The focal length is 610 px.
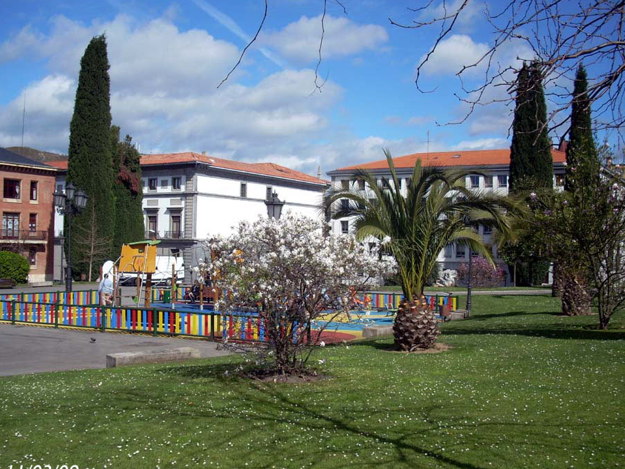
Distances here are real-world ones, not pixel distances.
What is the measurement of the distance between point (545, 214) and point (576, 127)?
11967mm

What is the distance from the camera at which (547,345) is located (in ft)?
41.6

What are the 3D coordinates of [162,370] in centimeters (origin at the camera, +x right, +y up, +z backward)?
(-271, -244, -1097)

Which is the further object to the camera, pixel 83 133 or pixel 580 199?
pixel 83 133

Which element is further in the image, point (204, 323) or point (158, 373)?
point (204, 323)

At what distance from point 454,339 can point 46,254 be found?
4864 centimetres

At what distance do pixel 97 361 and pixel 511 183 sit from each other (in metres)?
33.8

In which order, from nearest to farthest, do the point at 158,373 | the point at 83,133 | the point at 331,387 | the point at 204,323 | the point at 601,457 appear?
1. the point at 601,457
2. the point at 331,387
3. the point at 158,373
4. the point at 204,323
5. the point at 83,133

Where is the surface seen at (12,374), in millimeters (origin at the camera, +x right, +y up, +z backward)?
(-5839, -2731, -11782)

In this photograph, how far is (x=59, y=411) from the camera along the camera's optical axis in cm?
753

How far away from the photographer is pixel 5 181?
171ft

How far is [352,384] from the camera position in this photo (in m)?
8.94

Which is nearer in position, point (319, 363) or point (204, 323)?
point (319, 363)

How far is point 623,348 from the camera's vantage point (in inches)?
463

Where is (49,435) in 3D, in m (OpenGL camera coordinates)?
(-2.79, -2.13, -6.43)

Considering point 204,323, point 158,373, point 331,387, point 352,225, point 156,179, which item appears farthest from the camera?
point 156,179

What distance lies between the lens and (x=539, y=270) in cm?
4704

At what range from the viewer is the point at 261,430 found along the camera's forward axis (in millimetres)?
6617

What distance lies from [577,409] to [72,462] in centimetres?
552

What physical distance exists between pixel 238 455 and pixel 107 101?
50567 mm

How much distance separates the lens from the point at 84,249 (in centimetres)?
5271

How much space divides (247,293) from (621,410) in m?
5.08

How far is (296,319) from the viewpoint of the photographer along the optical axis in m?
9.45
